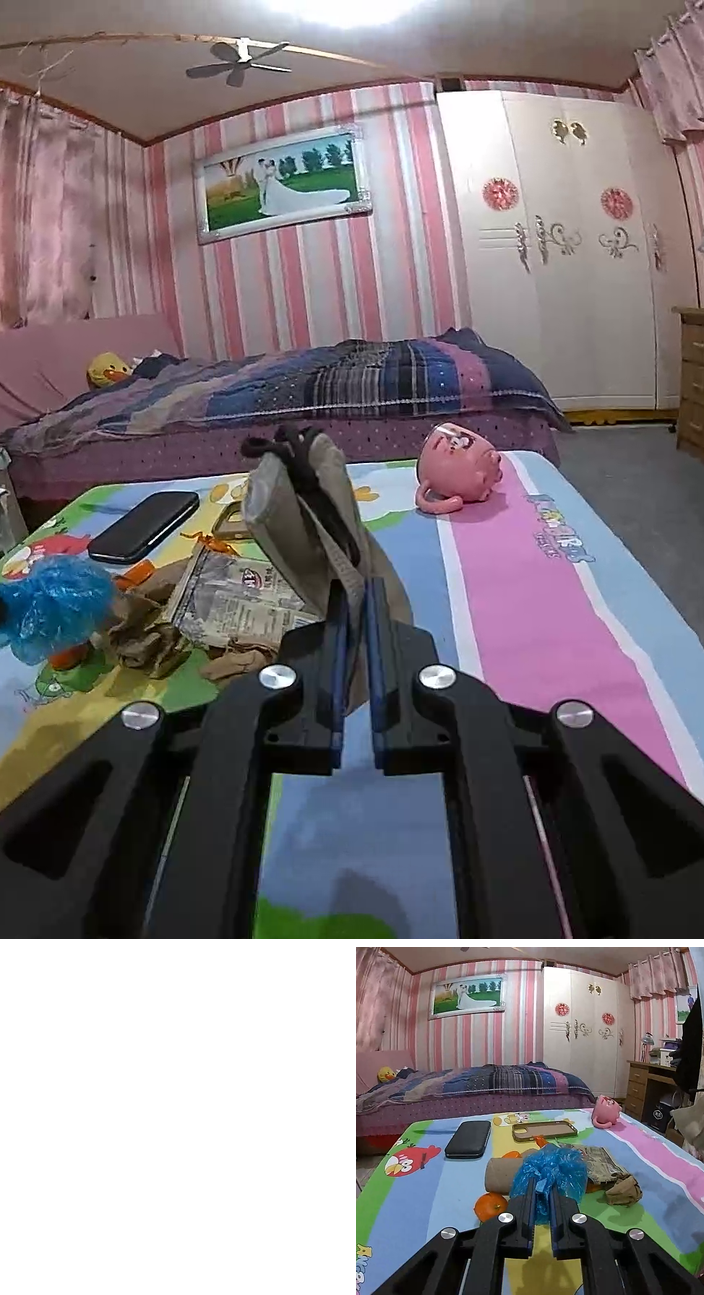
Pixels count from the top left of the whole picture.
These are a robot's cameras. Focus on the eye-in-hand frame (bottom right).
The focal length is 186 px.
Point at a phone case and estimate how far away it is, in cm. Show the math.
Position in the image: (544, 1131)
Opposite edges: (512, 1133), (575, 1128)
Apparent size = sqrt((575 - 512)^2 + (1133 - 1128)^2) = 63 px
Physical size: about 15.7 cm
Depth = focal length * physical size / apparent size = 186 * 15.7 / 63 = 46.4 cm
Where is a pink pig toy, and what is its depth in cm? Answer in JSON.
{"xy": [606, 1112], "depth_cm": 48.0}
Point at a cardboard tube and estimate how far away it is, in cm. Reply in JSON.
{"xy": [501, 1176], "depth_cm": 21.1}
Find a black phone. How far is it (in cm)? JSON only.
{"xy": [468, 1143], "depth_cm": 35.7}
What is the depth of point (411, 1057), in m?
2.434
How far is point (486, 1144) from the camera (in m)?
0.372
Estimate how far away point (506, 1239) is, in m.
0.067
